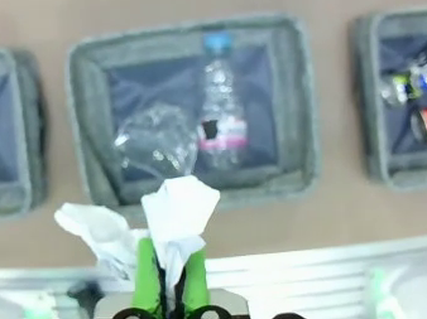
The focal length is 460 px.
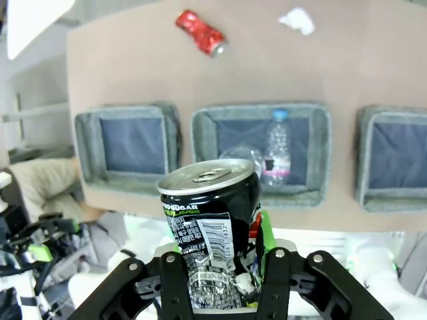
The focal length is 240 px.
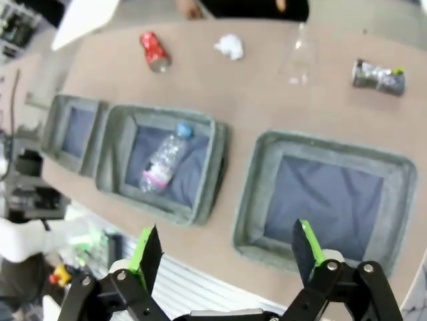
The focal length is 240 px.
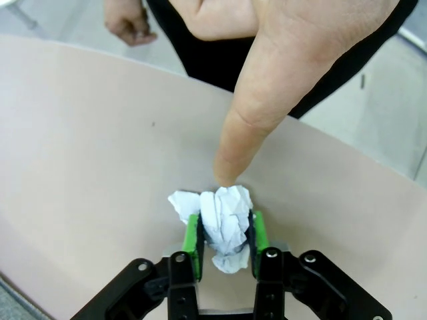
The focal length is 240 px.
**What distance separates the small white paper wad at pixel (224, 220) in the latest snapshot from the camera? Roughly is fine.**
Estimated at 15cm.

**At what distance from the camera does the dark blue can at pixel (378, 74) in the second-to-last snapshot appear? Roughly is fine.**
Around 35cm.

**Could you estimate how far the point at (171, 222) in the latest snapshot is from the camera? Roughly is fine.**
The point at (171, 222) in the latest snapshot sits about 18cm away.

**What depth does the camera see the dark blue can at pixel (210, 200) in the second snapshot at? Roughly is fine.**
I'd estimate 10cm.

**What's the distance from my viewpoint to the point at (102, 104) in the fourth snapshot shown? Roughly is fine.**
I'd estimate 19cm.

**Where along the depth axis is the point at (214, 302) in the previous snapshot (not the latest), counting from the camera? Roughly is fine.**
Roughly 63cm from the viewpoint.

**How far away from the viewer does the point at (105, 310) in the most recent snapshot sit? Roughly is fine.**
Around 7cm.

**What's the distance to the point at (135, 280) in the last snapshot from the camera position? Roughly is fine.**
Looks like 9cm.

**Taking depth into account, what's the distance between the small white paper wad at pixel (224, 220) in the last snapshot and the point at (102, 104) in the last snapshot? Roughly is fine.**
Just about 14cm.

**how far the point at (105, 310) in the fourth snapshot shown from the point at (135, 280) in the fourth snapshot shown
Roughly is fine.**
They're about 2cm apart.

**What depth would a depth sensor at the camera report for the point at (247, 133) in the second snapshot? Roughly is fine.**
55cm.

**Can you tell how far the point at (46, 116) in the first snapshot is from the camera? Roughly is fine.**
60cm.

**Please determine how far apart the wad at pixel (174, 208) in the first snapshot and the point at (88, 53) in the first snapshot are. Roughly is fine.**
approx 46cm

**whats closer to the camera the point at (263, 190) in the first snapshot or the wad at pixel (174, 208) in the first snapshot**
The wad at pixel (174, 208) in the first snapshot, by the look of it.

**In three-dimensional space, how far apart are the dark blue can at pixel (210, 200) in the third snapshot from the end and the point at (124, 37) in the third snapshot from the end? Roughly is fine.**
Around 63cm.

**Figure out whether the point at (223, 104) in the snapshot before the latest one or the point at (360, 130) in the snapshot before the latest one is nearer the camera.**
It looks like the point at (360, 130) in the snapshot before the latest one is nearer.

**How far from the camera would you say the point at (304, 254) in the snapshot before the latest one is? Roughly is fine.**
Approximately 11cm.

